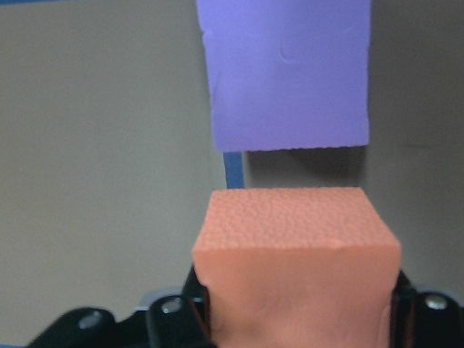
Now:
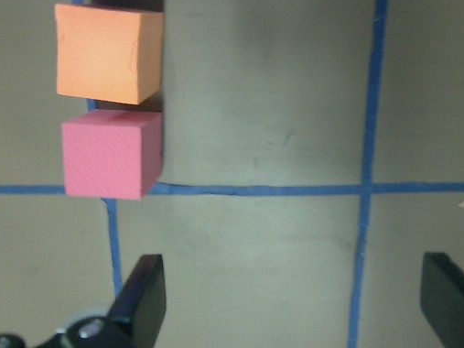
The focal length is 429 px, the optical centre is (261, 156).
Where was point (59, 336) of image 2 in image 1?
on the gripper
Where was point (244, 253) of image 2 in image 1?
out of view
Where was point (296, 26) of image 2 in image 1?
out of view
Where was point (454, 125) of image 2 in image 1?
out of view
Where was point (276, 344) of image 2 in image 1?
out of view
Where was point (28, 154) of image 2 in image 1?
hidden
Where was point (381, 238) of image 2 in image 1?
out of view
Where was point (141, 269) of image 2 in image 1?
on the gripper
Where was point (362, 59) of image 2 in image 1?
out of view
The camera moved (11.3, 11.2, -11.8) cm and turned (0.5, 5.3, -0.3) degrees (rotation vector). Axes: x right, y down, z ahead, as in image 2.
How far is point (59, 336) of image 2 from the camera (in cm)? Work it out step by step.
Match in image 1: it moves with the camera, so can't triangulate
Depth by eye ≈ 9.7 cm
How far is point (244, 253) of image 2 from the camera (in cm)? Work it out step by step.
Match in image 1: out of view, so can't triangulate
Depth by eye ≈ 41.4 cm
